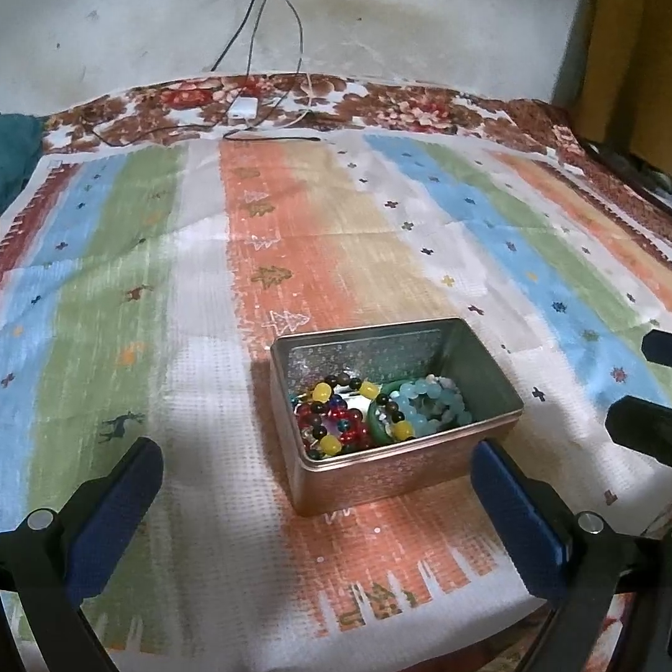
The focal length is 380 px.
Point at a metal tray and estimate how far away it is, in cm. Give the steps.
Location: (386, 354)
Edge pixels: (380, 325), (414, 489)
Apparent size = sqrt((414 - 380)**2 + (489 - 325)**2) = 167 px
True size ~ 11.0 cm
Depth = focal length * true size / apparent size = 380 * 11.0 / 167 = 25.0 cm
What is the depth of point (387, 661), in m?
0.142
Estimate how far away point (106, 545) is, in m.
0.070
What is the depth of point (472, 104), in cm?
97.3
